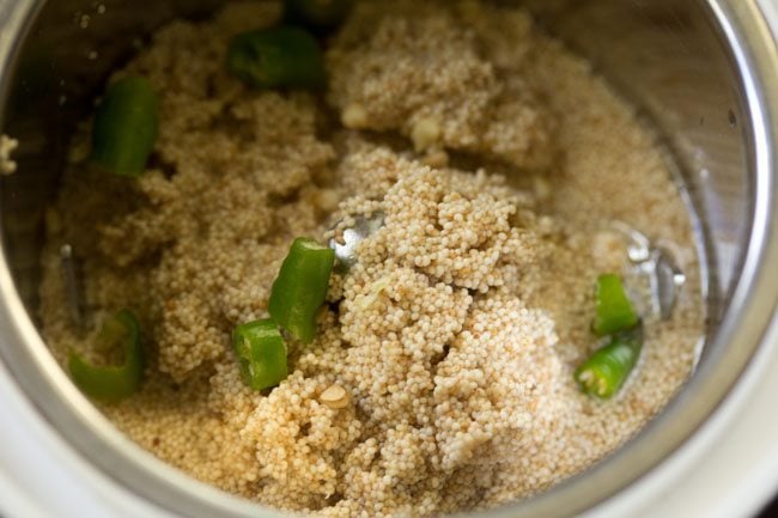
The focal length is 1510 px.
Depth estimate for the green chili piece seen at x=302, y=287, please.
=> 233 mm
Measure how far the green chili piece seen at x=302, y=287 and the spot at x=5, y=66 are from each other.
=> 55 mm
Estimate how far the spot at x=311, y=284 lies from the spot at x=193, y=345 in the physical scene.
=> 22 mm
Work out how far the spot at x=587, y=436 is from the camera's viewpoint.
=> 240 mm
